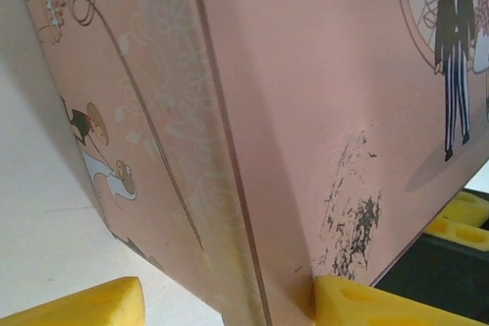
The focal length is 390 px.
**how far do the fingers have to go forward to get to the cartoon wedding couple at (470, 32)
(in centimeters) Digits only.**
6.1

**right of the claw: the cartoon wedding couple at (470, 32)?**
yes

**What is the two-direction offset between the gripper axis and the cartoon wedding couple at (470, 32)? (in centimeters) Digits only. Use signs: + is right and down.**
(8.1, -5.3)

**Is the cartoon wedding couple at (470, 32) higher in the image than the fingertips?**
yes

